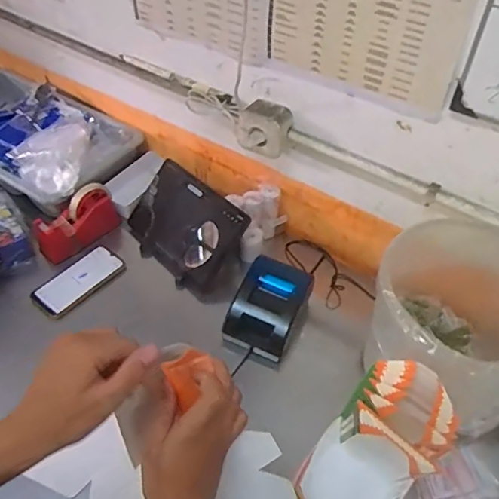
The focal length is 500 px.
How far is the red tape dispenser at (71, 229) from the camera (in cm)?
99.6
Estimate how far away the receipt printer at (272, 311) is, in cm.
88.1
